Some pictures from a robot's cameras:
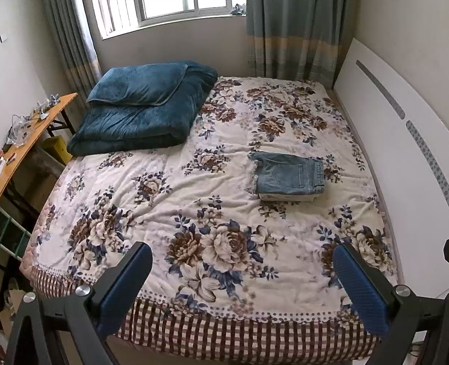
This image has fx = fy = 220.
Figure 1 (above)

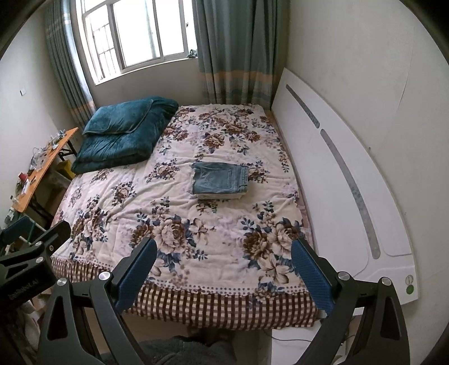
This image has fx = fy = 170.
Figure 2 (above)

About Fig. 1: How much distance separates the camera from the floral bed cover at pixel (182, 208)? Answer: About 89.7 cm.
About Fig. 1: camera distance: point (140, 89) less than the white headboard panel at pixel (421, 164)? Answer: No.
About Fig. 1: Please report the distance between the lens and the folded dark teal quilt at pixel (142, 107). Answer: About 124.5 cm.
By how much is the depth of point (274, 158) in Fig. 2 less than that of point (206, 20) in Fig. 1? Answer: 24.0 cm.
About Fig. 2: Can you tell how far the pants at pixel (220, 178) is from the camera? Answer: About 107.1 cm.
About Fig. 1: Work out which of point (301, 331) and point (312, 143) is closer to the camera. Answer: Point (301, 331).
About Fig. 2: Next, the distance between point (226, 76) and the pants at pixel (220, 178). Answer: About 123.1 cm.
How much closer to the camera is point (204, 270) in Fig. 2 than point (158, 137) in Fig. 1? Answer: 34.5 cm.
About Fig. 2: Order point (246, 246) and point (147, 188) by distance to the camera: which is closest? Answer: Point (246, 246).
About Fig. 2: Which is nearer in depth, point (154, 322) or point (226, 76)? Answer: Point (154, 322).
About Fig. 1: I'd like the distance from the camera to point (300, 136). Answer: About 115.4 cm.
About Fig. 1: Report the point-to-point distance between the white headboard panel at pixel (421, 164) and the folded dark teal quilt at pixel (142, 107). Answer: About 147.8 cm.
